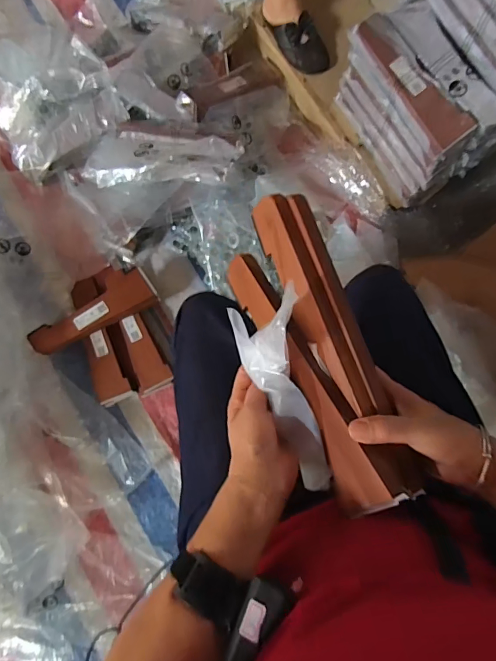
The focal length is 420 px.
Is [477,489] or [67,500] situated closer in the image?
[477,489]

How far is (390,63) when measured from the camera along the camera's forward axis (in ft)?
2.568

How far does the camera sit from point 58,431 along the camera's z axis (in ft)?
3.147

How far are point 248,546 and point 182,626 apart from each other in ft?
0.245

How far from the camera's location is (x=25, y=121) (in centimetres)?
102.7

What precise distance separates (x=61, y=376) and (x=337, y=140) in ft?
2.802

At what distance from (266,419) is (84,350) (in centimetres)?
71.5

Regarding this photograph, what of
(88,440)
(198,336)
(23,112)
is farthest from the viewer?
(23,112)

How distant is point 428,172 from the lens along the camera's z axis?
85.4 cm

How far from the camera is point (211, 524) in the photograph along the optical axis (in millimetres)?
360

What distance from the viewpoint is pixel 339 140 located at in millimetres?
1001

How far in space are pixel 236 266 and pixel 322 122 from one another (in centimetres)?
72.1

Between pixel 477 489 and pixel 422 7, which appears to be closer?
pixel 477 489

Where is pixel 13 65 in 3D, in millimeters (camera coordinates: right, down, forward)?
(-585, -661, 1058)

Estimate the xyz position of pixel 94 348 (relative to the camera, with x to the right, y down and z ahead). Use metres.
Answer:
(-0.356, 0.043, 0.982)

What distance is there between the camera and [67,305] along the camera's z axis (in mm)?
1029

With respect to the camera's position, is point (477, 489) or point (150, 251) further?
point (150, 251)

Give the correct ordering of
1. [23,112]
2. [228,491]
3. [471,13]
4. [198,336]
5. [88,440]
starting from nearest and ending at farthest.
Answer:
[228,491]
[198,336]
[471,13]
[88,440]
[23,112]

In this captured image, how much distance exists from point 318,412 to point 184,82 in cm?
92.8

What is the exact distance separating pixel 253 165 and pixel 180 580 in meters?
0.946

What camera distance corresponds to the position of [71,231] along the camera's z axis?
1.035 m

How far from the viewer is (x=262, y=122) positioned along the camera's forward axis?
105.0 cm

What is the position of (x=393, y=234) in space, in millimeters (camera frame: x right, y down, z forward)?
(357, -236, 1045)
